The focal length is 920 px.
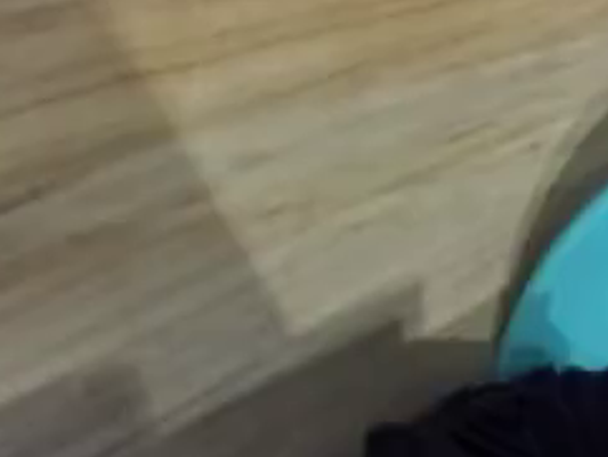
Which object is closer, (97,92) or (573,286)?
(97,92)

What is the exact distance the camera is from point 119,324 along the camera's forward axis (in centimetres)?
12.9

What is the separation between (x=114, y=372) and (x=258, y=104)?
0.044m

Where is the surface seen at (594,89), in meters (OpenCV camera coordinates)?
(0.062, -0.029, 0.197)

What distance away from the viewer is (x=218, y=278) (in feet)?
0.455

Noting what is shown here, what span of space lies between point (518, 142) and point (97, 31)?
0.095 meters

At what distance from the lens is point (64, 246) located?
120 millimetres

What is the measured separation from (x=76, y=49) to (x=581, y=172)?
11.2cm

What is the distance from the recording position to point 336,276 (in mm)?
157

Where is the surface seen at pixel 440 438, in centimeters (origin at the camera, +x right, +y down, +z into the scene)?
(2.5, 3.8, 16.1)

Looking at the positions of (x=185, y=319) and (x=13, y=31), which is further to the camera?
(x=185, y=319)

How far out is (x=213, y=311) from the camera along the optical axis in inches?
5.51

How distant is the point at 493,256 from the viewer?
18.6cm

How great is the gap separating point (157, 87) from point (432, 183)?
0.062 meters

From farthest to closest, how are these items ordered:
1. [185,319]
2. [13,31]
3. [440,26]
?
[440,26]
[185,319]
[13,31]

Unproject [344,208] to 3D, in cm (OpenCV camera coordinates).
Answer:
(0.7, -0.3, 15.4)

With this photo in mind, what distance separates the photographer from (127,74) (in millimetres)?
121

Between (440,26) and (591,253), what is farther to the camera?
(591,253)

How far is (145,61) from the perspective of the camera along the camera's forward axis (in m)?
0.122

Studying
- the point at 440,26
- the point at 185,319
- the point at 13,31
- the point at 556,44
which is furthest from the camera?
the point at 556,44

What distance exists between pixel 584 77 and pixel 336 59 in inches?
2.83

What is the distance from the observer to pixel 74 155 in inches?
4.66

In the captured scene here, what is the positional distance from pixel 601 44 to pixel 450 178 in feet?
0.168
